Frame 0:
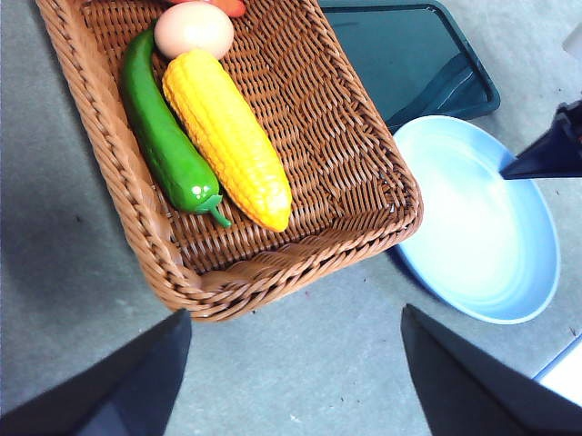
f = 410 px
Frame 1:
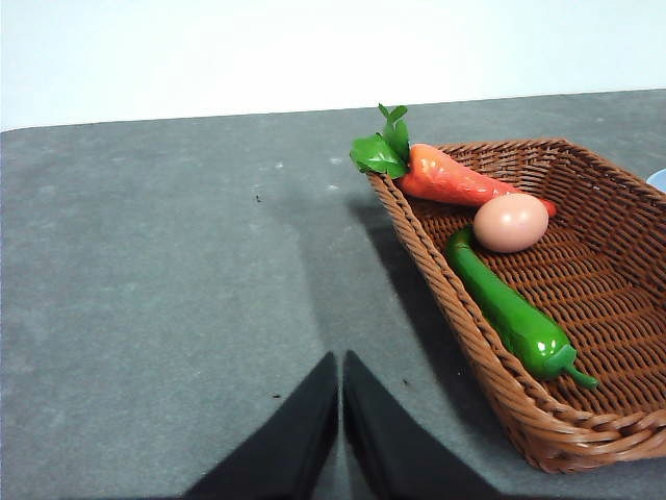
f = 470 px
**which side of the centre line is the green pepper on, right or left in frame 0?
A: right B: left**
B: left

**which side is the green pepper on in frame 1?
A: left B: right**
B: right

